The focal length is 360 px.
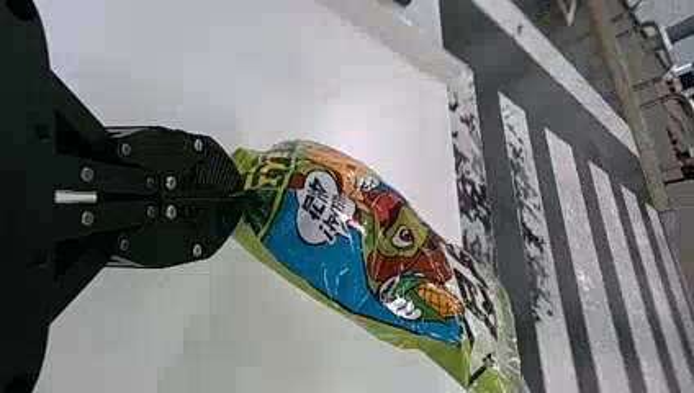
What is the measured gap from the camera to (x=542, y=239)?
2.426 meters

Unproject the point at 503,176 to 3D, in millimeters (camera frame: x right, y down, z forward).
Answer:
(987, -124, 2324)

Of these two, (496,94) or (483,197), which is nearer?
(483,197)

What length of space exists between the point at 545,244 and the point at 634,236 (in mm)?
2271

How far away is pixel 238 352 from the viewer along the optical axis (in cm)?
29.0

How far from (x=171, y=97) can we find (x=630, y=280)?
13.998 ft

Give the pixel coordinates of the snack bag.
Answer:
(369, 254)

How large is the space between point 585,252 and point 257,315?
3.218 m

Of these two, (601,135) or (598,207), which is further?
(601,135)

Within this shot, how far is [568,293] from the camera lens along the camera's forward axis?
2.442 metres

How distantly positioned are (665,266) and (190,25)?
18.996ft

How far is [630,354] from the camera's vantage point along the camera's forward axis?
2.840m

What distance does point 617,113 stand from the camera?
5.186 metres

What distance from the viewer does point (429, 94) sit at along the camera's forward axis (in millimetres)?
590

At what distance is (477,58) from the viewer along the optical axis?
2.593 m

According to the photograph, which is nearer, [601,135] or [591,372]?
[591,372]

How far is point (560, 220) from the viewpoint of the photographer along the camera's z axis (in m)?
2.710

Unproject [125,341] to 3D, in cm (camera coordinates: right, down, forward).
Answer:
(-15.9, 10.3, 24.7)
